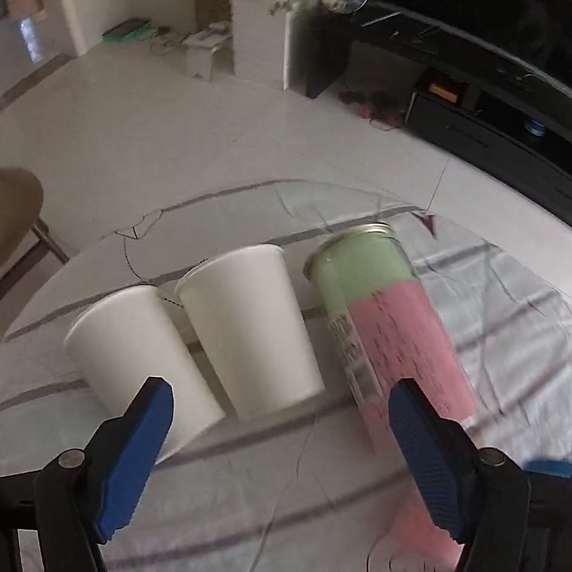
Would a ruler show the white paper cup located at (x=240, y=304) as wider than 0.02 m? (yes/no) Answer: Yes.
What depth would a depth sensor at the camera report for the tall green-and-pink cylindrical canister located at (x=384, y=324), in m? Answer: 0.195
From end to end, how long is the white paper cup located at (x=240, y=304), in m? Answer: 0.088
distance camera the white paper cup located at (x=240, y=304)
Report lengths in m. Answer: 0.198
